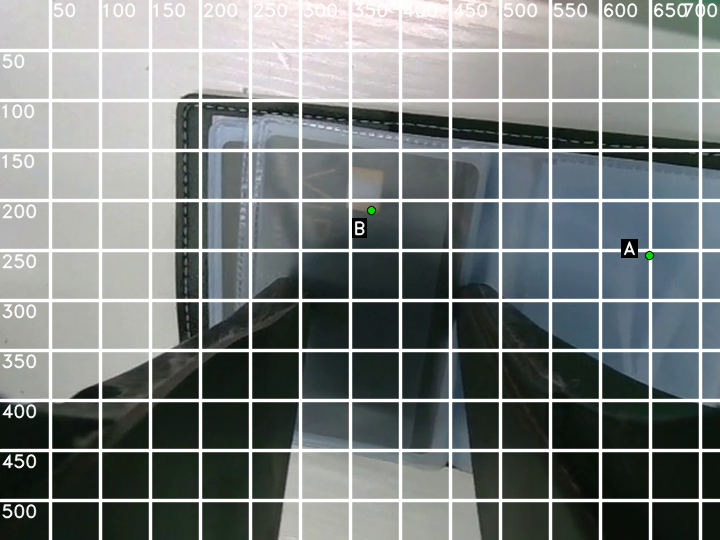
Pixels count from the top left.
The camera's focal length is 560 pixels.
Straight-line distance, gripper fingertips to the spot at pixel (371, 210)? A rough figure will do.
2 cm.
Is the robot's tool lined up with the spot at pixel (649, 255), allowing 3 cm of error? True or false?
False.
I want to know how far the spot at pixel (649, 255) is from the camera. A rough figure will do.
14 cm.
